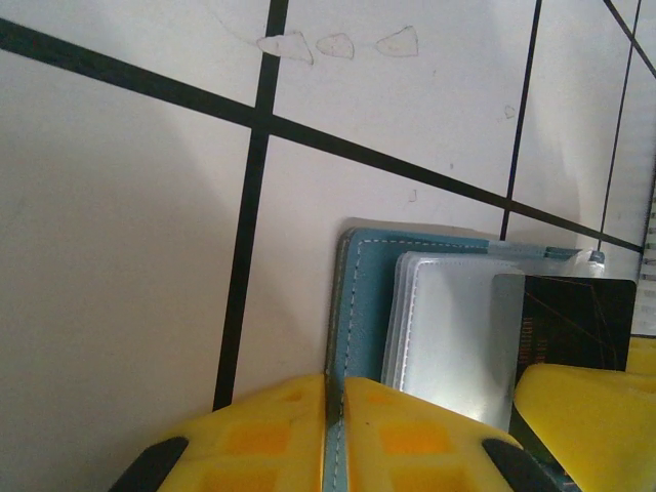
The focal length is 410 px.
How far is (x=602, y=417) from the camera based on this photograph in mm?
102

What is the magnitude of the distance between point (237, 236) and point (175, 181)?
0.015 meters

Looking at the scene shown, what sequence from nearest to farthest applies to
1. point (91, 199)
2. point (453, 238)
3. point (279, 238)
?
point (91, 199)
point (279, 238)
point (453, 238)

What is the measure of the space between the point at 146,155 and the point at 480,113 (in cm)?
10.0

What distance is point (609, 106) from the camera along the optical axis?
7.57 inches

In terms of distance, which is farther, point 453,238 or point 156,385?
point 453,238

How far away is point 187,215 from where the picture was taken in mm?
71

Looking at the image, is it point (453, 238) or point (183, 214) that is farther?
point (453, 238)

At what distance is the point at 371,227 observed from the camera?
0.329 ft

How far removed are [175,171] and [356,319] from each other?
0.051 metres

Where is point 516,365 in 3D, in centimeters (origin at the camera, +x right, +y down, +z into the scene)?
(6.2, 3.8, 13.2)

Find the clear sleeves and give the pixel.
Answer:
[451, 318]

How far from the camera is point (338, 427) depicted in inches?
3.75

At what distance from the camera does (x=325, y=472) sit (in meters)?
0.095

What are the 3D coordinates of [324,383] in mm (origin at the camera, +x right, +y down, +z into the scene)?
(0, 30, 89)

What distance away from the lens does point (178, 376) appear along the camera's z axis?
0.241 feet

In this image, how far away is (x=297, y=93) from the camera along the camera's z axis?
0.083 m

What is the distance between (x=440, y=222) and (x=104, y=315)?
0.089 meters
